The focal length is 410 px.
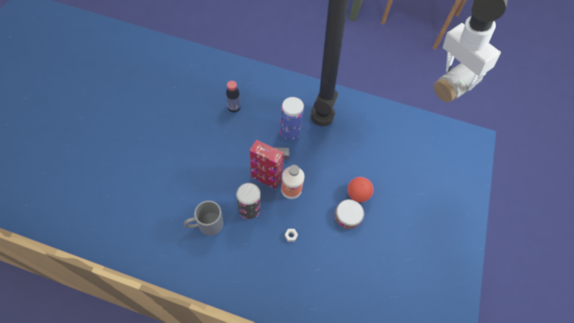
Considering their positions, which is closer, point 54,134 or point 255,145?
point 255,145

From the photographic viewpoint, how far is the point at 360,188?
1.219 m

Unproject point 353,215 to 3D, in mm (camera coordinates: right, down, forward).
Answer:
(200, 159, 1214)

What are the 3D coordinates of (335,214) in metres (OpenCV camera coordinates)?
(0.146, 0.160, 1.231)

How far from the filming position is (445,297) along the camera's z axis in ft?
3.760

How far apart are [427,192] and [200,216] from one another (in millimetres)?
715

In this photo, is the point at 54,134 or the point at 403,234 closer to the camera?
the point at 403,234

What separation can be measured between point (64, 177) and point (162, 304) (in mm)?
519

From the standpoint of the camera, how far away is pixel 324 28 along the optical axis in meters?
2.682

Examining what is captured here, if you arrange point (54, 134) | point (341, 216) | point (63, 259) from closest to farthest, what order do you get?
point (63, 259) → point (341, 216) → point (54, 134)

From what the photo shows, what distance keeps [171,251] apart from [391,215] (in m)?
0.665

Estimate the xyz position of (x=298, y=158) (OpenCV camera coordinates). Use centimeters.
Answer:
(3.9, -0.9, 133.8)

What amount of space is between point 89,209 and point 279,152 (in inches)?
23.51

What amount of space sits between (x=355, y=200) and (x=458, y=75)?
0.454 metres

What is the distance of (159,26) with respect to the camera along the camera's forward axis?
2.611m

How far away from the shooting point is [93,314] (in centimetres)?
176.0

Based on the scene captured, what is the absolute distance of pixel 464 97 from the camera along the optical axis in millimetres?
2460

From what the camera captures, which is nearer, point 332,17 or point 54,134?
point 332,17

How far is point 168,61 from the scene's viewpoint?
1509 mm

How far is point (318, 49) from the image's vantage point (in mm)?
2590

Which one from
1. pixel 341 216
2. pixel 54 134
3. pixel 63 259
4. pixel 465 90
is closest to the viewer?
pixel 63 259

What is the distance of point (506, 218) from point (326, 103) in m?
1.359

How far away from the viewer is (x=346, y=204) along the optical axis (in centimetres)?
123.0
